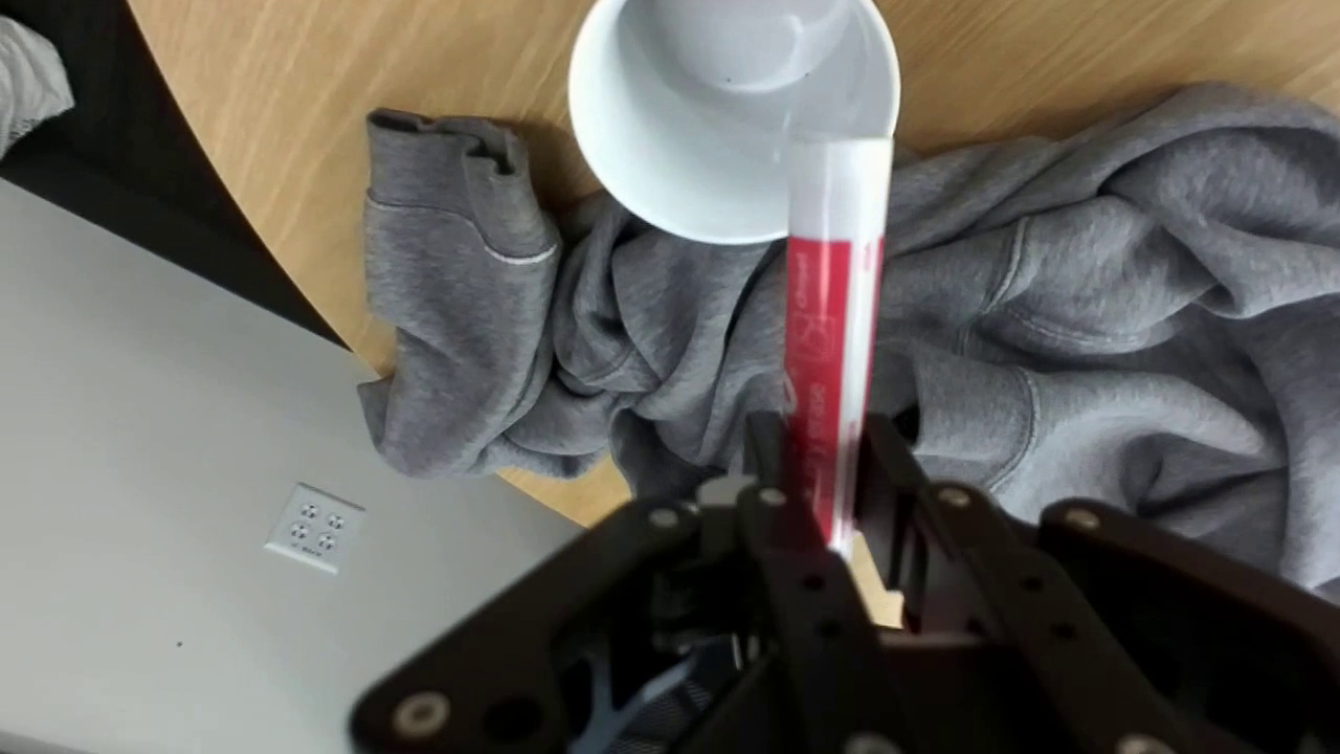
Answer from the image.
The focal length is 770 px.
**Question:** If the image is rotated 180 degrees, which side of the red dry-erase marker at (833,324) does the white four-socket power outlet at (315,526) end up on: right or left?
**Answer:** right

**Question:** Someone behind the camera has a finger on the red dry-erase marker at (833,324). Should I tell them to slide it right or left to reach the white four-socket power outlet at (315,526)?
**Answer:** left

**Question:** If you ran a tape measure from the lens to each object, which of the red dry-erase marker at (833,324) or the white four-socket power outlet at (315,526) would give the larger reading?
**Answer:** the white four-socket power outlet

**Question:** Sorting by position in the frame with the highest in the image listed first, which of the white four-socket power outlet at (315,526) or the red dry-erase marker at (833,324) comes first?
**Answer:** the red dry-erase marker

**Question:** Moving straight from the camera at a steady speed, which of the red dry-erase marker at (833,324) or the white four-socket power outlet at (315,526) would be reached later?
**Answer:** the white four-socket power outlet

